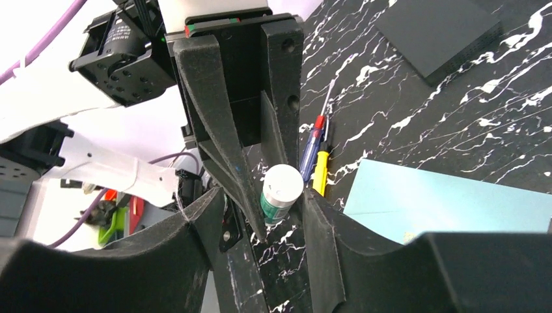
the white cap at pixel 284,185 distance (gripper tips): 15 mm
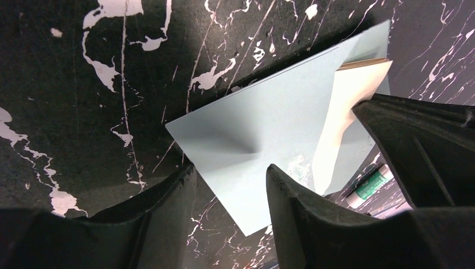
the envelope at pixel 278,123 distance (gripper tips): 40 mm
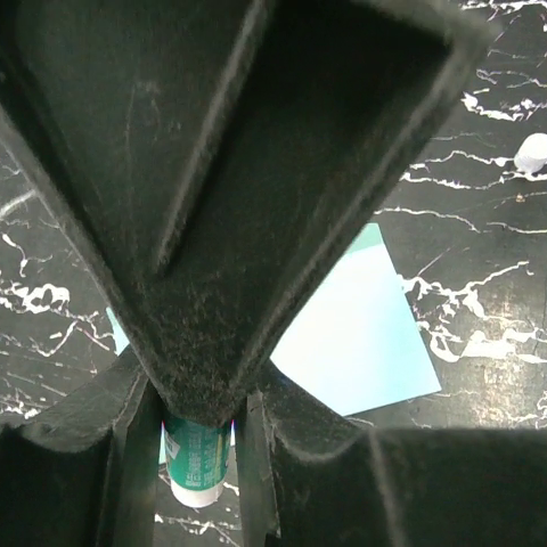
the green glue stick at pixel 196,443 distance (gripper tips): 33 mm
